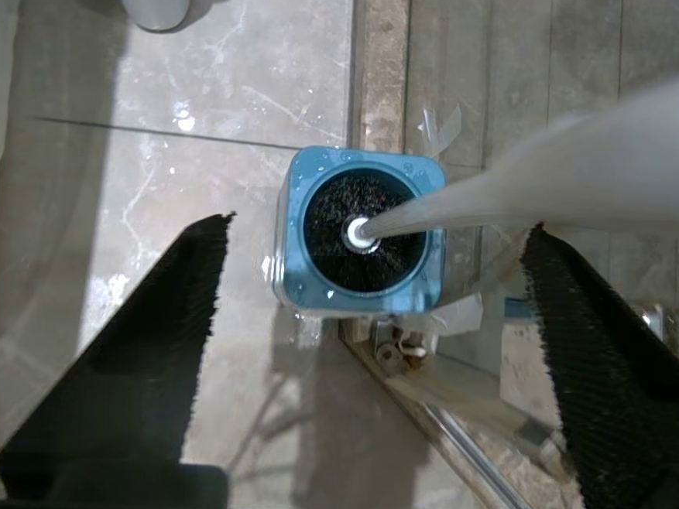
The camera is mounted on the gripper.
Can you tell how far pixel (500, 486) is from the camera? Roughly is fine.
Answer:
45 cm.
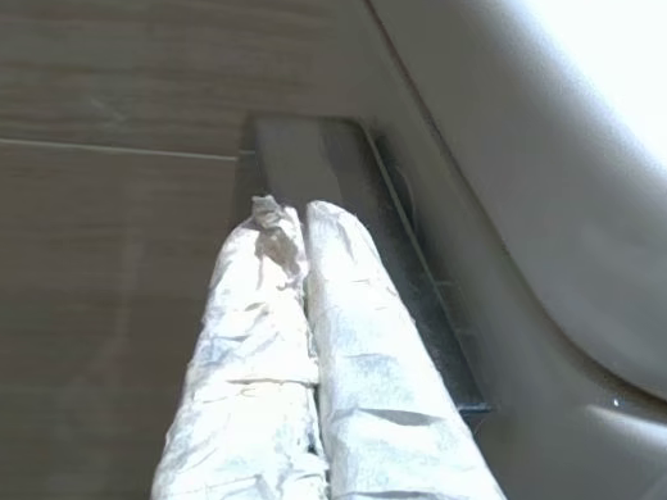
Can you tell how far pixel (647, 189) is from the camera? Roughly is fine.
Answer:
10 cm.
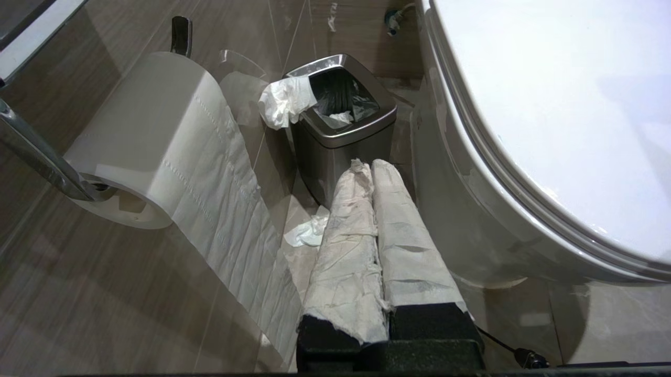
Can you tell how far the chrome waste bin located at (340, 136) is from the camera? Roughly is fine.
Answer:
61 cm.
